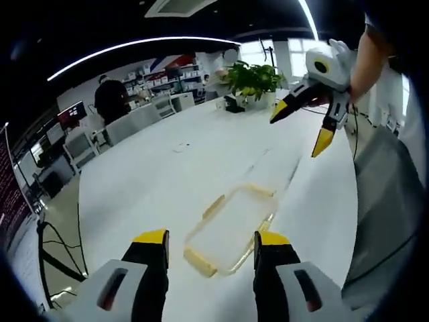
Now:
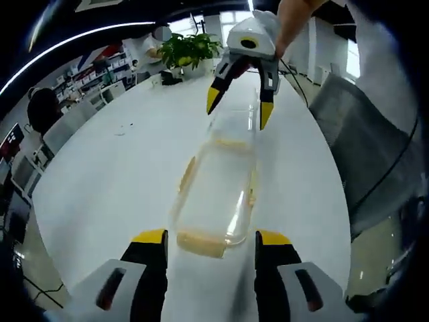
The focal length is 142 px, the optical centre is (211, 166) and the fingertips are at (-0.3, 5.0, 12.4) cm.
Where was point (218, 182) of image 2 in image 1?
[235, 221]
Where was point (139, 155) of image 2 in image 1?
[184, 175]
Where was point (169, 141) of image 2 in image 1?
[213, 171]
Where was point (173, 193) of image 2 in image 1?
[198, 218]
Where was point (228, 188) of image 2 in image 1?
[242, 228]
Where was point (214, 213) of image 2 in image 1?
[220, 244]
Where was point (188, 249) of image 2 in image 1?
[189, 261]
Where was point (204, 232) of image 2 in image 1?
[206, 254]
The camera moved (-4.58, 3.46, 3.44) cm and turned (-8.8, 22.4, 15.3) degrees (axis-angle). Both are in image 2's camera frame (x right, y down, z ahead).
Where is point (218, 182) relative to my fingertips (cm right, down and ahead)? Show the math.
Match in image 1: (235, 221)
Lens distortion: too large to triangulate
Depth ≈ 23.0 cm
Right of the camera = (x - centre x) × depth / focal length = (218 - 211) × 23.0 / 142 = 1.1 cm
Down from the camera = (y - centre y) × depth / focal length = (182 - 166) × 23.0 / 142 = 2.6 cm
Offset = (right, down, depth) - fingertips = (1.1, 2.6, 23.0) - (-0.3, 5.0, 12.4) = (1.4, -2.4, 10.6) cm
Is that point where the fingertips would close? no
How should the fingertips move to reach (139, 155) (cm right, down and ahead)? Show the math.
Match in image 1: (184, 175)
Lens distortion: too large to triangulate
Depth ≈ 29.7 cm
Right of the camera ≈ -16.6 cm
Down from the camera ≈ -2.4 cm
Offset = (right, down, depth) - fingertips = (-16.6, -2.4, 29.7) - (-0.3, 5.0, 12.4) = (-16.3, -7.4, 17.3) cm
Is that point where the fingertips would close? no
